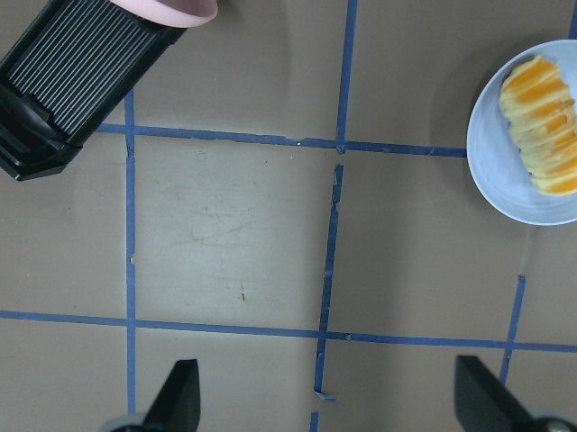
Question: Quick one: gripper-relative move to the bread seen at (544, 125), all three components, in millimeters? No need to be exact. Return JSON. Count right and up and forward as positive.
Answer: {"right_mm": 247, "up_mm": 121, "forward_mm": 288}

